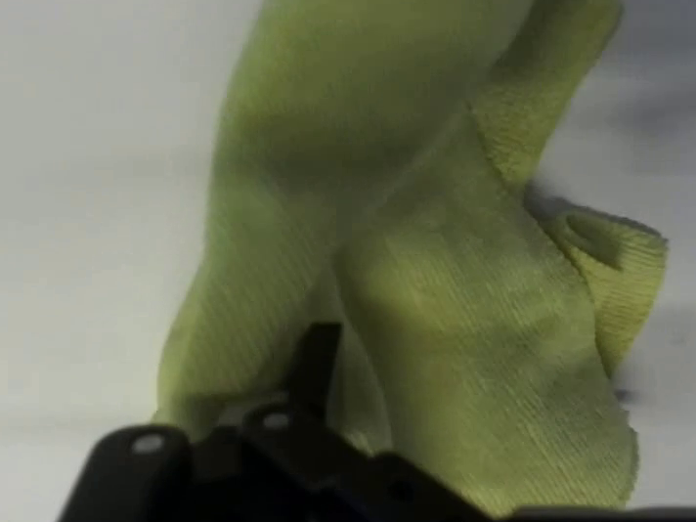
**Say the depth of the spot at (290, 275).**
Close to 6.1 in.

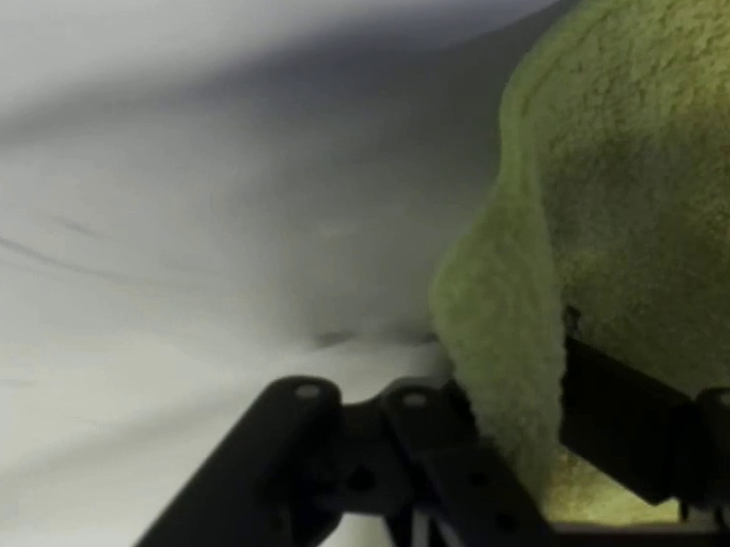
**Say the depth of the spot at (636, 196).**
Close to 5.9 in.

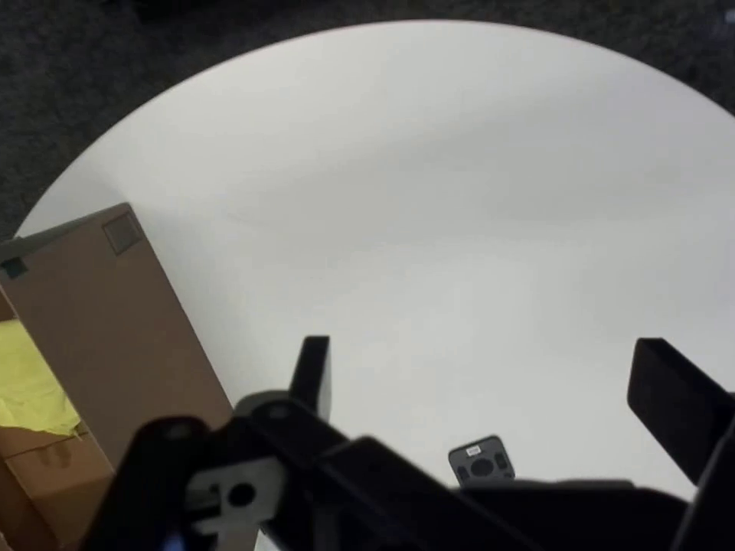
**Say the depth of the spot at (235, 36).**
Close to 57.0 in.

